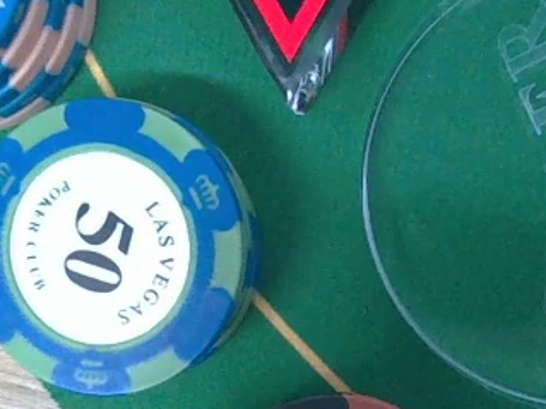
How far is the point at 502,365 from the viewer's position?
0.087m

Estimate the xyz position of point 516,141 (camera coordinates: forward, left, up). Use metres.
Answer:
(0.089, -0.033, 0.009)

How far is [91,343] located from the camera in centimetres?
9.1

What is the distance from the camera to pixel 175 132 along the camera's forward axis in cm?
9.0

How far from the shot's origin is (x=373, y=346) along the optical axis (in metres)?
0.094

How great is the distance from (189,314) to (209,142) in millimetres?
23

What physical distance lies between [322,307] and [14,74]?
2.13 inches

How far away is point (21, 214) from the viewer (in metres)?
0.094

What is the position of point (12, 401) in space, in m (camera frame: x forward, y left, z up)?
(0.110, 0.043, -0.032)

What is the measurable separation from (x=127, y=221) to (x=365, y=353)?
0.038m

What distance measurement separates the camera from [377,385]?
94 millimetres

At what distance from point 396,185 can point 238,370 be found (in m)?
0.036

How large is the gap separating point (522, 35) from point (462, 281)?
1.33 inches

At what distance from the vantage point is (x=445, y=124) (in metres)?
0.091

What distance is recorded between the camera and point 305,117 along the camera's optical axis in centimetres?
9.9

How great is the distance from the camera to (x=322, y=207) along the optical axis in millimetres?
97

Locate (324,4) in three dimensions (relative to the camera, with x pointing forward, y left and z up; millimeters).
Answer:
(90, -7, 26)

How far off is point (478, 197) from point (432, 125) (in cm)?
1.2
